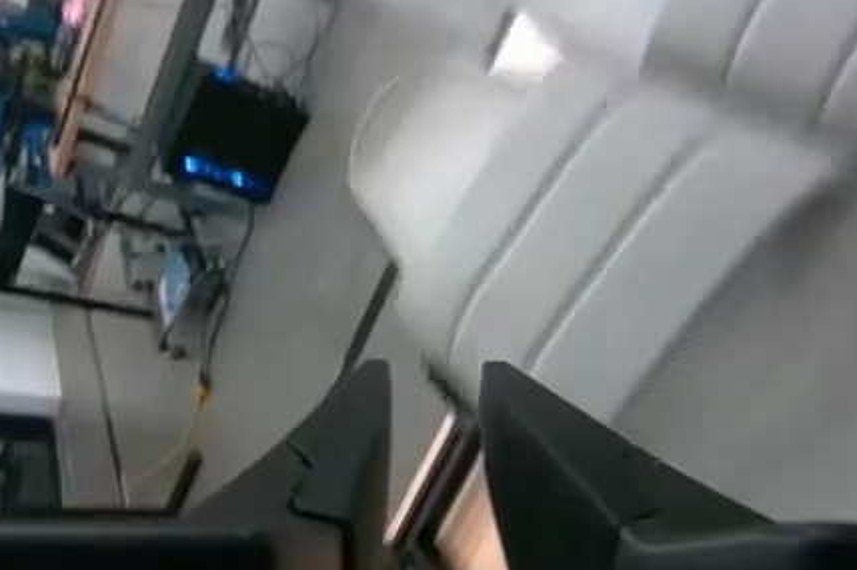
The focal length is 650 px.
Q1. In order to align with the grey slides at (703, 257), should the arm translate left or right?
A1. right

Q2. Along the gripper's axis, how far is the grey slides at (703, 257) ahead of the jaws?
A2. around 26 millimetres

